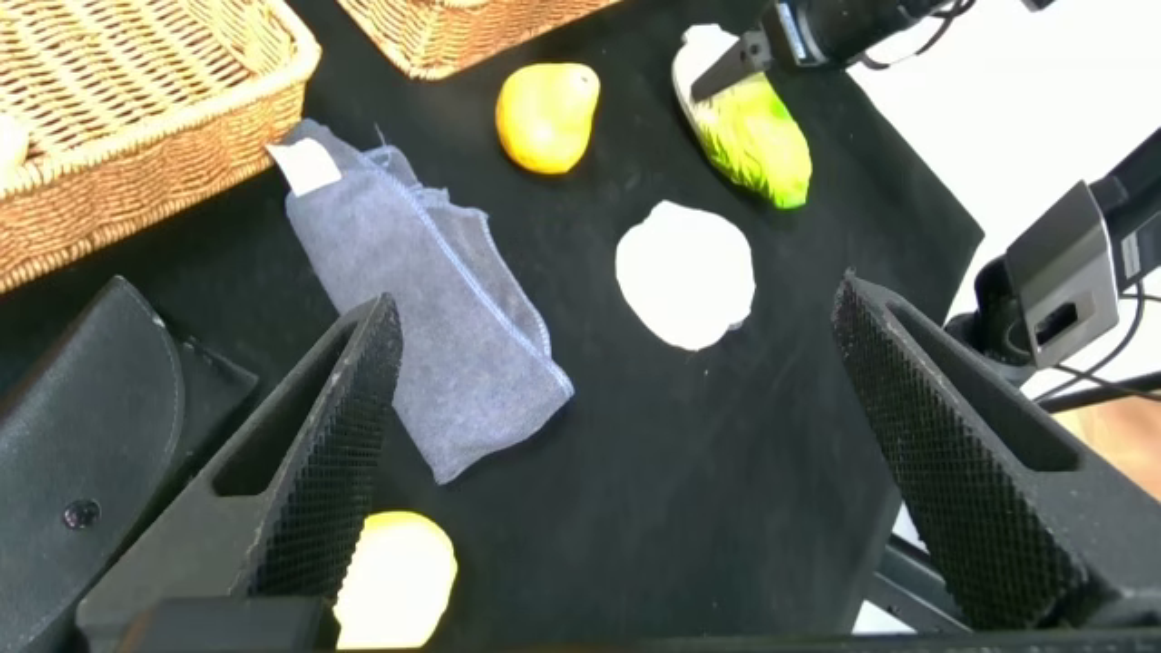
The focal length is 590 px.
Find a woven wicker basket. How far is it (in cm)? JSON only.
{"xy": [151, 84], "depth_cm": 30.9}
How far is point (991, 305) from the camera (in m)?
0.486
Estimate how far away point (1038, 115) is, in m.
0.655
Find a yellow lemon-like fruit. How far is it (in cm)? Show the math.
Location: (546, 107)
Edge pixels: (533, 171), (554, 65)
Apparent size = sqrt((554 - 533)^2 + (171 - 65)^2) = 108 px
Actual size ≈ 7.1 cm
Depth = focal length * actual size / apparent size = 590 * 7.1 / 108 = 38.8 cm
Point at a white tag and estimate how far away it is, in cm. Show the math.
Location: (309, 165)
Edge pixels: (293, 143), (320, 188)
Apparent size = sqrt((320 - 293)^2 + (188 - 143)^2) = 52 px
Actual size ≈ 2.8 cm
Depth = focal length * actual size / apparent size = 590 * 2.8 / 52 = 31.8 cm
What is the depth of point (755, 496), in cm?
39.3
